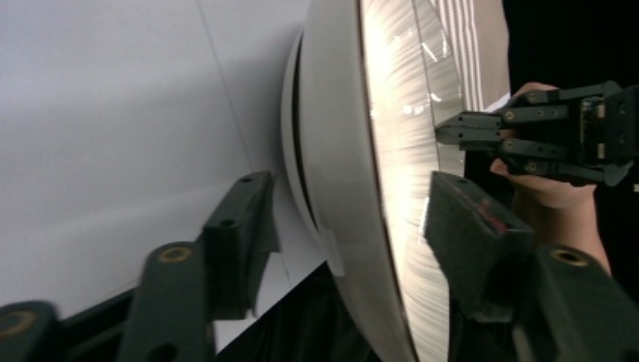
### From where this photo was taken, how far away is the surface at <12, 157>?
0.093 m

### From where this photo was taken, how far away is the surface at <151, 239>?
0.121 m

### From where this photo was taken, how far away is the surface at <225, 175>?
0.145 m

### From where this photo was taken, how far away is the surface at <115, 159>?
0.112 m

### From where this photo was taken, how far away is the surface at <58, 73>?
0.101 m

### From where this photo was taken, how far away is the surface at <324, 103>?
0.077 m

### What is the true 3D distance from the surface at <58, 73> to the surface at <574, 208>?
0.383 m

